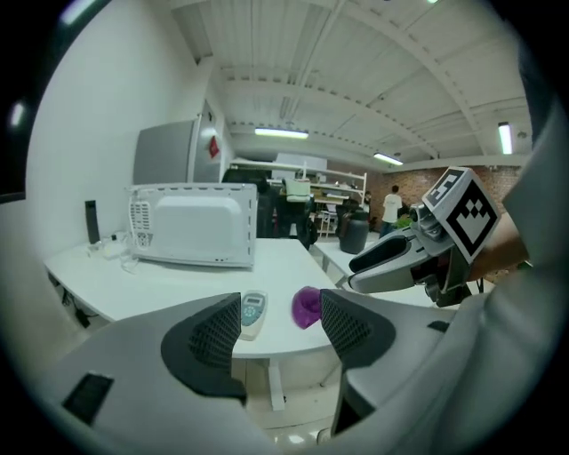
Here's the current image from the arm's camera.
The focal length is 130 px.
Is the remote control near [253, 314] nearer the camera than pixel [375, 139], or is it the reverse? remote control near [253, 314]
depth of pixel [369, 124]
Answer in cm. 233.9
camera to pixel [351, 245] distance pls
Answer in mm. 618
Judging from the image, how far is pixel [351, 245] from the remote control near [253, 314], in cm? 56.3
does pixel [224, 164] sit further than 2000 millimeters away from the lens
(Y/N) Y
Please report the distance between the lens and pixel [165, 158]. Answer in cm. 66.1
